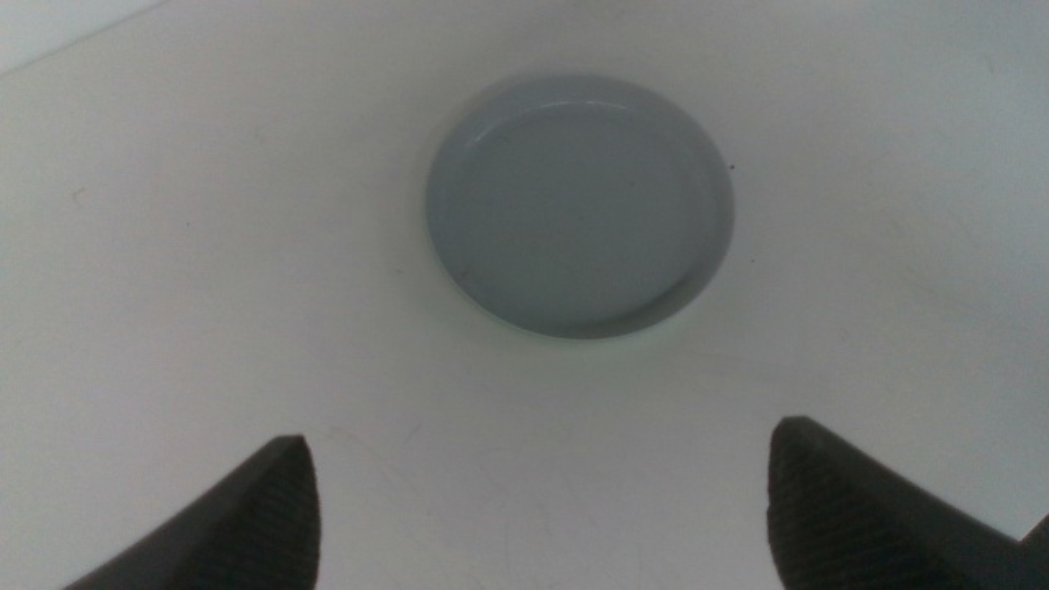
Prompt: How wide must the gripper open to fit around the grey-blue bowl, in millimetres? Just the number.
Response: 198

